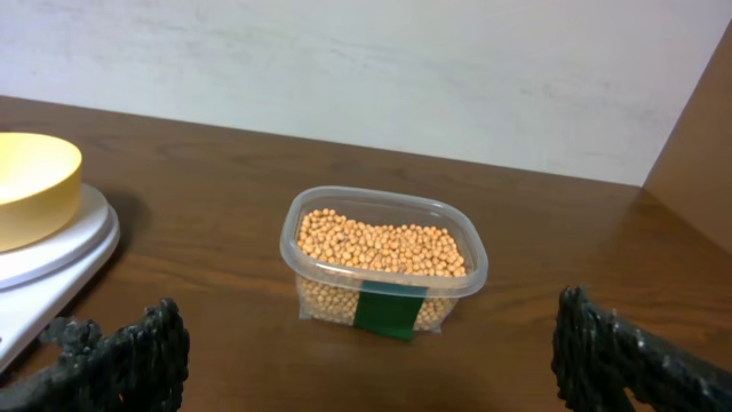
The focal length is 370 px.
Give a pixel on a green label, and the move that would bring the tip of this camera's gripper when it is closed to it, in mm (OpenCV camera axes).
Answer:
(387, 311), offset (19, 46, 185)

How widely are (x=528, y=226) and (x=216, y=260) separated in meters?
0.386

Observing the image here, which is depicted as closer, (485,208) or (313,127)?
(485,208)

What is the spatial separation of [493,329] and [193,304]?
0.252 meters

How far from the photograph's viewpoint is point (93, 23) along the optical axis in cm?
51.2

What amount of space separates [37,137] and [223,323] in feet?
0.744

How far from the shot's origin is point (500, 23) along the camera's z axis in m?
0.538

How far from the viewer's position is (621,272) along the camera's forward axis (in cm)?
43.3

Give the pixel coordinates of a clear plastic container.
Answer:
(326, 300)

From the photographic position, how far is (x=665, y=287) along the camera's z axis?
0.422 metres

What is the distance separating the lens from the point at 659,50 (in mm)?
569

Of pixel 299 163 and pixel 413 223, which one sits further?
pixel 299 163

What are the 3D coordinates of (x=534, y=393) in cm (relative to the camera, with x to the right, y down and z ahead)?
(12.7, 14.0, 27.2)

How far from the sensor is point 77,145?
19.22 inches

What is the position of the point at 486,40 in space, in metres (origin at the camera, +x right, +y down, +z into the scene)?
(0.185, -0.243, 0.549)

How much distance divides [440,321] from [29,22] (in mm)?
662

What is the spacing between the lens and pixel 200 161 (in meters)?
0.495

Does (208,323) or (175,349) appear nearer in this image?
(175,349)

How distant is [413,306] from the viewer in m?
0.274
